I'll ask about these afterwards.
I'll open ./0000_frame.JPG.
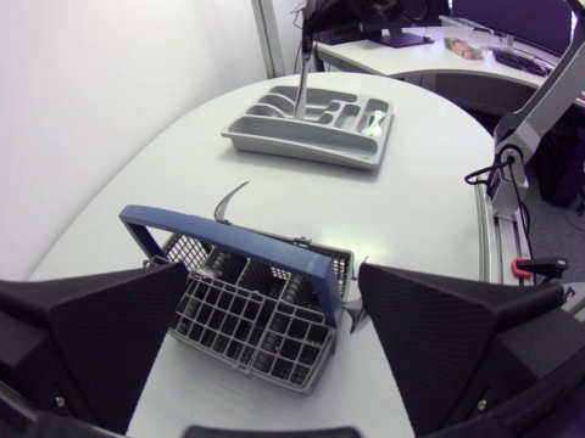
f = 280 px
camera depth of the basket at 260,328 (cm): 26.0
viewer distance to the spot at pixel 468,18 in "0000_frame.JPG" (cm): 105.3
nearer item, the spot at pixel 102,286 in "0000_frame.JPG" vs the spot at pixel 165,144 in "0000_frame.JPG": spot at pixel 102,286 in "0000_frame.JPG"
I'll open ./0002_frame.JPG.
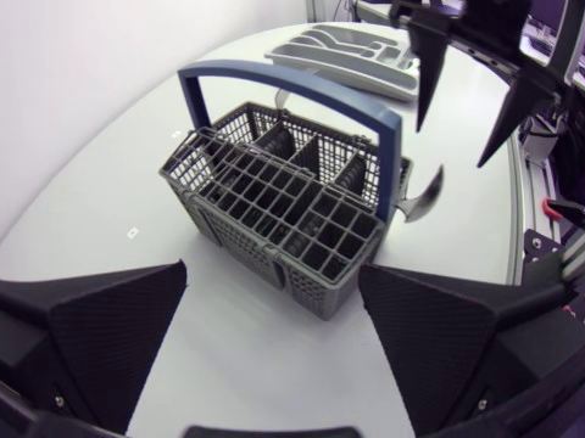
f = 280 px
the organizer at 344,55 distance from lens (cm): 54.3
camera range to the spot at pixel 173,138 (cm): 49.5
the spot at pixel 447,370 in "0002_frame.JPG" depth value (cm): 4.9
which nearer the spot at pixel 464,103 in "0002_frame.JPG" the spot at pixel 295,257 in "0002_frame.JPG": spot at pixel 295,257 in "0002_frame.JPG"
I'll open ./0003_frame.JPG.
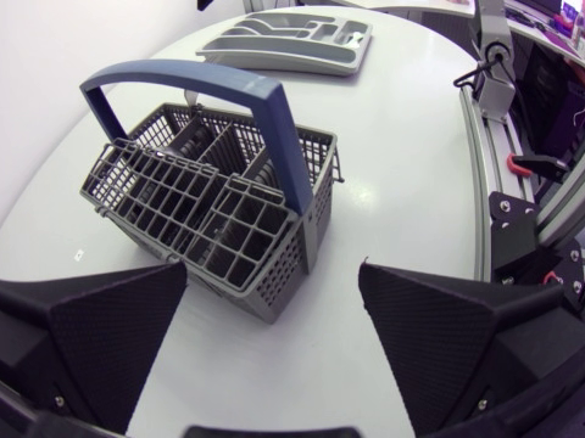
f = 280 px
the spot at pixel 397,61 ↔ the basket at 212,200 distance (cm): 52.3
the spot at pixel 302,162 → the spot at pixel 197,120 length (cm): 17.8
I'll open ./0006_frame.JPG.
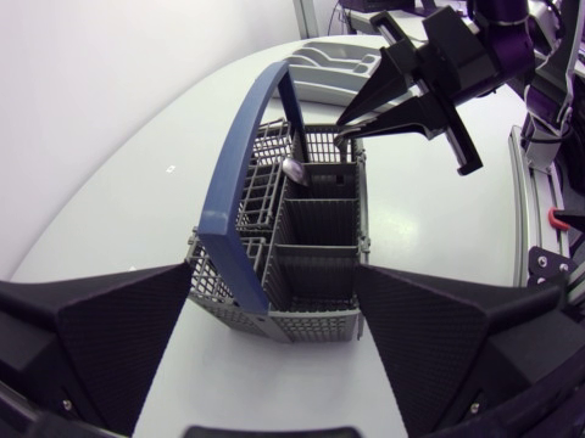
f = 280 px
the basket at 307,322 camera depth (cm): 21.6
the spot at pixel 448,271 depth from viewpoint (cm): 29.7
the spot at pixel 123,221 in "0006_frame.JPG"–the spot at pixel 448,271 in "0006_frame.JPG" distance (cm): 53.1
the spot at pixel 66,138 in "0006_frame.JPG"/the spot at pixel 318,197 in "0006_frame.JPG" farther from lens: spot at pixel 66,138 in "0006_frame.JPG"
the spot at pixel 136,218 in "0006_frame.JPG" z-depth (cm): 44.6
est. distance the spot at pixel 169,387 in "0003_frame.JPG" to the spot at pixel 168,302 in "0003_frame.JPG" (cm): 21.9
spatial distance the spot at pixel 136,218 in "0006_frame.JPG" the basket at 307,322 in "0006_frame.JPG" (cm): 38.5
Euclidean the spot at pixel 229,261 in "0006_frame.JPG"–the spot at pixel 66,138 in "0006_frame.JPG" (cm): 66.3
